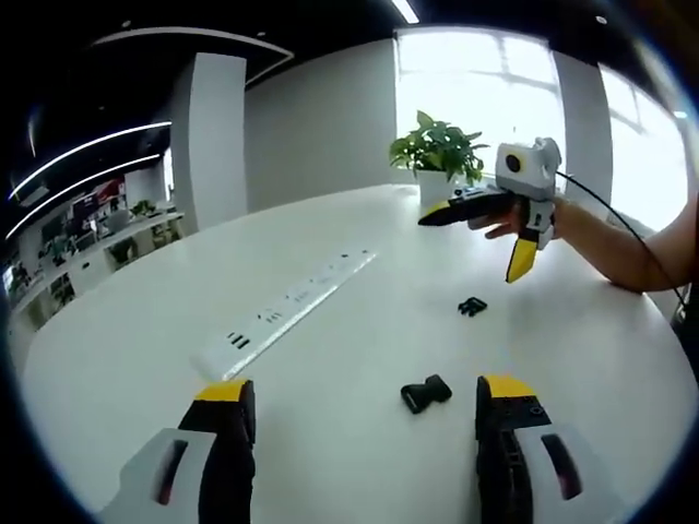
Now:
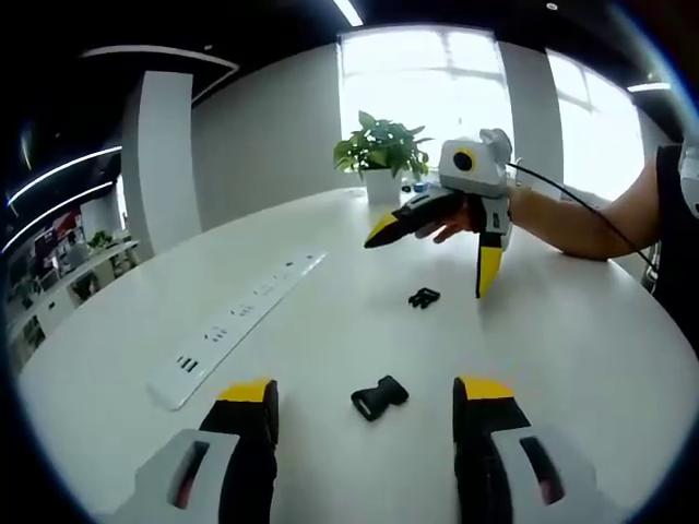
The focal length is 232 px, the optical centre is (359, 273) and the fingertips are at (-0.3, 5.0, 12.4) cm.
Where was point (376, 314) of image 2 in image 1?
[426, 317]
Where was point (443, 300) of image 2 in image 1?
[490, 311]
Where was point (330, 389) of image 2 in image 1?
[380, 381]
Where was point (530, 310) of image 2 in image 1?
[566, 328]
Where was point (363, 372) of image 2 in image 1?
[412, 369]
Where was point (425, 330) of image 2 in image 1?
[471, 337]
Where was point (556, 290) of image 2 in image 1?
[592, 313]
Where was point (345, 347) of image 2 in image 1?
[397, 344]
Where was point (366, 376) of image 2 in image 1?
[415, 373]
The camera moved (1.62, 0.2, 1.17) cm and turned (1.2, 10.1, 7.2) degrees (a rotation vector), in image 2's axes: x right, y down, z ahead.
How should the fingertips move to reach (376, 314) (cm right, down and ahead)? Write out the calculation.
Same point in image 1: (426, 317)
Lens distortion: too large to triangulate
Depth by eye ≈ 20.0 cm
Right of the camera = (x − centre x) × depth ÷ focal length = (376 − 359) × 20.0 ÷ 232 = 1.5 cm
Down from the camera = (y − centre y) × depth ÷ focal length = (314 − 273) × 20.0 ÷ 232 = 3.5 cm
Offset = (right, down, depth) − fingertips = (1.5, 3.5, 20.0) − (-0.3, 5.0, 12.4) = (1.8, -1.5, 7.6) cm
Between the fingers? no
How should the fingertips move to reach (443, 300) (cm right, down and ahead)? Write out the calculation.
Same point in image 1: (490, 311)
Lens distortion: too large to triangulate
Depth by eye ≈ 21.0 cm
Right of the camera ≈ 8.1 cm
Down from the camera ≈ 2.6 cm
Offset = (right, down, depth) − fingertips = (8.1, 2.6, 21.0) − (-0.3, 5.0, 12.4) = (8.4, -2.4, 8.6) cm
Between the fingers? no
